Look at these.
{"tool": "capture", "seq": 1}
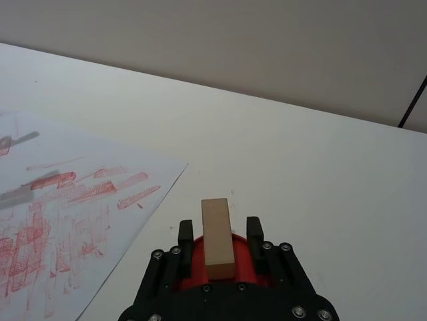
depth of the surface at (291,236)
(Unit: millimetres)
~219 millimeters
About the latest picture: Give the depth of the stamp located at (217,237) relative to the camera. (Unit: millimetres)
~152 millimeters
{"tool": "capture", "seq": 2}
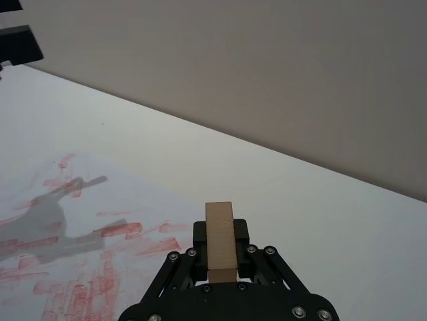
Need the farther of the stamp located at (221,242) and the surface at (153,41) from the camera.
The surface at (153,41)
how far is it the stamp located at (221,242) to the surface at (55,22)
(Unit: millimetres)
~581 millimeters
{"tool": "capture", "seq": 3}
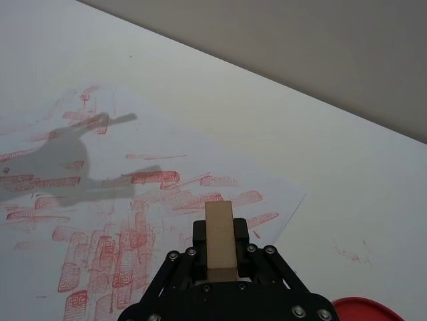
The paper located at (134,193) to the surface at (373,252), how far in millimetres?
~200 millimeters
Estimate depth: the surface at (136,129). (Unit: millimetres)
~280 millimeters
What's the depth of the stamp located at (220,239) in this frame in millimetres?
~154 millimeters
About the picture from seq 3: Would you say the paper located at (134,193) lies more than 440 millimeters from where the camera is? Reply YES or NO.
NO
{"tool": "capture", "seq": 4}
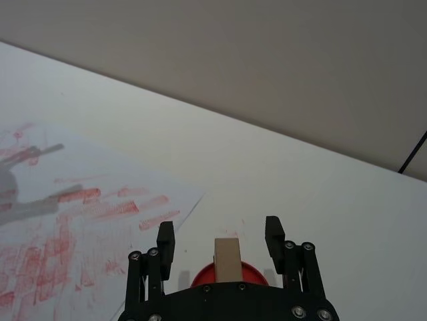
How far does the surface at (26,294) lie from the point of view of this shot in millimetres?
~203 millimeters
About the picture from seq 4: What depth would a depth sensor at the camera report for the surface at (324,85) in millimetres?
~312 millimeters
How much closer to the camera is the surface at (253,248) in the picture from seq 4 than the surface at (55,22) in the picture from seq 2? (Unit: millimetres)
266 millimeters
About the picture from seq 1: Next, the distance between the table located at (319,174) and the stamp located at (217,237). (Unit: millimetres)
~159 millimeters
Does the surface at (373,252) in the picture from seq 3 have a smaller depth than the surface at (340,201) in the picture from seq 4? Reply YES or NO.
YES
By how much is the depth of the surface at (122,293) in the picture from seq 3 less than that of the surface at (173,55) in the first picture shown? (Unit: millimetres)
211 millimeters
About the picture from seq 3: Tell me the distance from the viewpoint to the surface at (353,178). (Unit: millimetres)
~253 millimeters
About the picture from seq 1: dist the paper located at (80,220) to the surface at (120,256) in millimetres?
~54 millimeters
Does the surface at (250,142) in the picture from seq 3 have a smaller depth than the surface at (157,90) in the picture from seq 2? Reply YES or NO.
YES
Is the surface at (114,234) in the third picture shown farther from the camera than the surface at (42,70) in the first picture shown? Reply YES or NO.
NO
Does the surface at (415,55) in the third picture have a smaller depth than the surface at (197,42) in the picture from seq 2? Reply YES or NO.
YES
